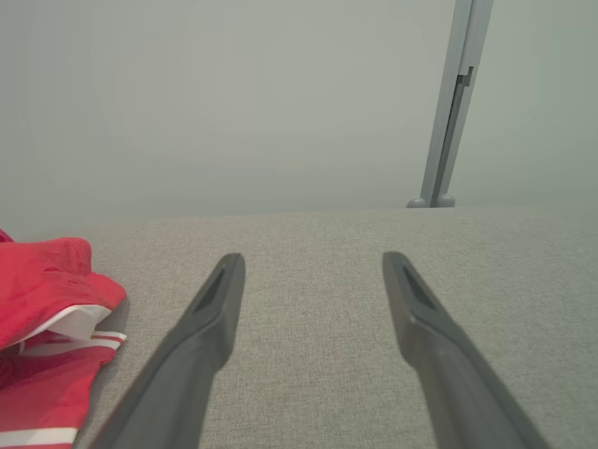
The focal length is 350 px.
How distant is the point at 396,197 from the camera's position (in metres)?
0.758

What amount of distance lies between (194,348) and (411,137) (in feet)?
2.280

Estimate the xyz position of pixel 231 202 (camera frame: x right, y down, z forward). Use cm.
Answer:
(-13.9, -4.7, 74.2)

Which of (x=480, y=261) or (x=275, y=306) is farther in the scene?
(x=480, y=261)

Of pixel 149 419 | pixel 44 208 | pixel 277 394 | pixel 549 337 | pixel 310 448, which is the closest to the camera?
pixel 149 419

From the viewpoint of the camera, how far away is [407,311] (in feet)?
0.264

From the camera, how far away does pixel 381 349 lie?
9.59 inches

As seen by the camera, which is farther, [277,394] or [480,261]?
[480,261]

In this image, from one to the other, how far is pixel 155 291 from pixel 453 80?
2.066ft

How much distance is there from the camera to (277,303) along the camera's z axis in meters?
0.289

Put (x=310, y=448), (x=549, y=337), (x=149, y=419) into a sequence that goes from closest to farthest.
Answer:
1. (x=149, y=419)
2. (x=310, y=448)
3. (x=549, y=337)

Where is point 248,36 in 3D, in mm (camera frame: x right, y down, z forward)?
(-83, -312, 594)

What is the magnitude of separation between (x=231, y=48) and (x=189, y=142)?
18.7 cm

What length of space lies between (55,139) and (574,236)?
2.718ft

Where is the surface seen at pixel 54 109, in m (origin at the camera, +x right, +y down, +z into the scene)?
(-0.426, -0.201, 0.633)

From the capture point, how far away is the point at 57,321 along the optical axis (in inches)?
7.67

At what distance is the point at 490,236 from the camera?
0.377m

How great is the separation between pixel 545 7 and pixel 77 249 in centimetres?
79.7

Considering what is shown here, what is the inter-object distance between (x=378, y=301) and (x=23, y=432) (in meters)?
0.245

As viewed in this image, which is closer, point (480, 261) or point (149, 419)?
point (149, 419)

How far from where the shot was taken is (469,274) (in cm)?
31.5

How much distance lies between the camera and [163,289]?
0.312m

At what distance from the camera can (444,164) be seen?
0.736 meters
